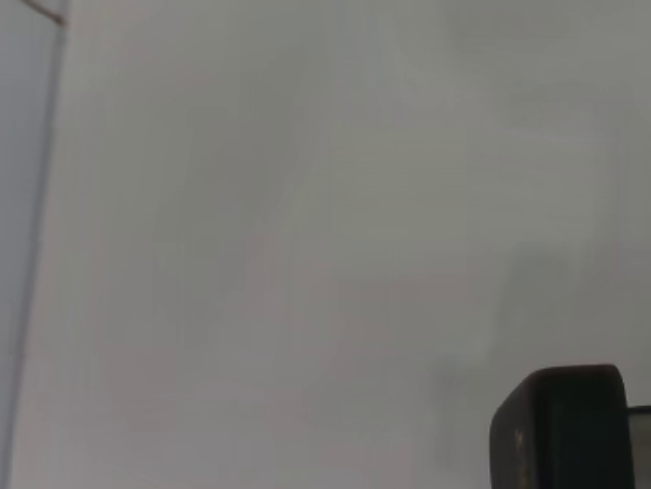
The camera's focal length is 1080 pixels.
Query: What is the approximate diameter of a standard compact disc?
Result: Approximately 12 centimetres.
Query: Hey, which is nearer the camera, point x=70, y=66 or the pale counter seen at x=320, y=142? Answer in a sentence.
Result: Between point x=70, y=66 and the pale counter seen at x=320, y=142, the lens is nearest to the pale counter seen at x=320, y=142.
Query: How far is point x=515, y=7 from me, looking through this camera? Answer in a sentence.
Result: Along the camera's viewing axis, point x=515, y=7 is 35.2 cm out.
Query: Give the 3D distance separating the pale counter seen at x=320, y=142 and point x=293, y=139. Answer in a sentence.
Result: Point x=293, y=139 lies at a distance from the pale counter seen at x=320, y=142 of about 1.1 cm.
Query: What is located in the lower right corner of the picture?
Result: It is a dark, block-shaped object with rounded corners, which is probably part of the gripper.
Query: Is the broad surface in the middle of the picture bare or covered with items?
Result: The broad surface in the middle is bare.
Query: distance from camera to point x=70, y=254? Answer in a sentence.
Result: The depth of point x=70, y=254 is 41.8 cm.
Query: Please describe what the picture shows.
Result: The picture shows a mostly empty, pale grey surface with faint shadows, a narrow bluish-grey strip along the left edge, and a dark, rounded block at the lower right.
